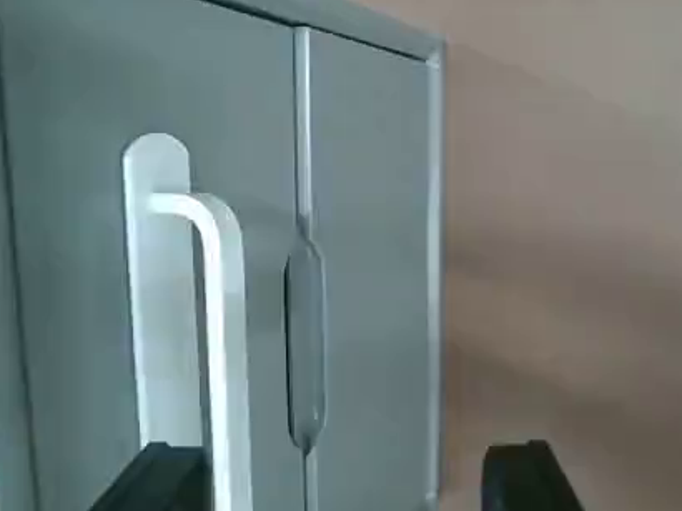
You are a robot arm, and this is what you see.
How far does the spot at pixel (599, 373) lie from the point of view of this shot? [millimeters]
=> 413 millimetres
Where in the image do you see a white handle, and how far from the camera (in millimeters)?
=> (238, 398), 239 millimetres
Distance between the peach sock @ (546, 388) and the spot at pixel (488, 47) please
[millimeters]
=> not in the image
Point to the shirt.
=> can't see any shirt
